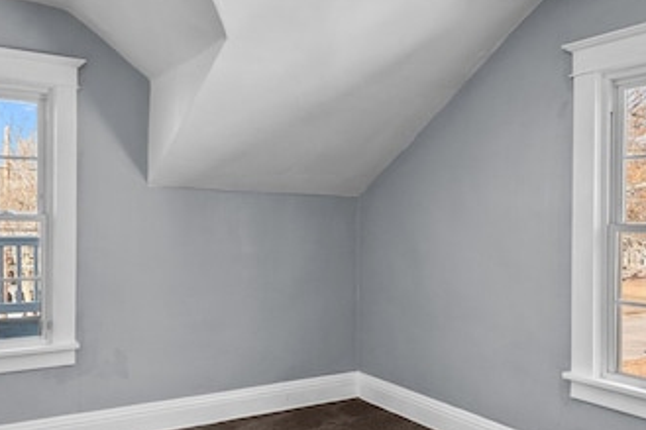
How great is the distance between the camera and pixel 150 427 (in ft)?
11.8

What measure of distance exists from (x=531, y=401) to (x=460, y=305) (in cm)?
68

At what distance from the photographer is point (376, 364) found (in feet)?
14.4

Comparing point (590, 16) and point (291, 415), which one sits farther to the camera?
point (291, 415)

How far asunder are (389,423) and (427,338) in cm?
59

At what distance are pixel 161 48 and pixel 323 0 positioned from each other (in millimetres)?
901

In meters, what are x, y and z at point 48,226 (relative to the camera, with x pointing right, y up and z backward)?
(-1.56, -0.07, -3.33)

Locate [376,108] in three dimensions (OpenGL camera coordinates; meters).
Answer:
(0.30, 0.62, -3.74)

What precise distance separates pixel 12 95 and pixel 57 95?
0.24 meters

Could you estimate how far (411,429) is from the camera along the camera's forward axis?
3854 mm

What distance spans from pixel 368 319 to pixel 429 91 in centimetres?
167

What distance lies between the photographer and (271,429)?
12.4 ft

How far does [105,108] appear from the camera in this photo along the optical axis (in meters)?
3.49

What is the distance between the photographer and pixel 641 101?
309 centimetres

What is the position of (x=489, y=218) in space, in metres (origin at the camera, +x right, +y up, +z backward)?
(0.93, -0.03, -3.63)

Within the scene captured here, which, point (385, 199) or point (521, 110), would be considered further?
point (385, 199)

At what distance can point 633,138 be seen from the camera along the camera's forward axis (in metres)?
3.11

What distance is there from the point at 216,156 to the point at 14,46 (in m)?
1.24

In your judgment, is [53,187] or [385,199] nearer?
[53,187]

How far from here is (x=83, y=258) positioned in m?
3.41

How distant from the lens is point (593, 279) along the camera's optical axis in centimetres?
311
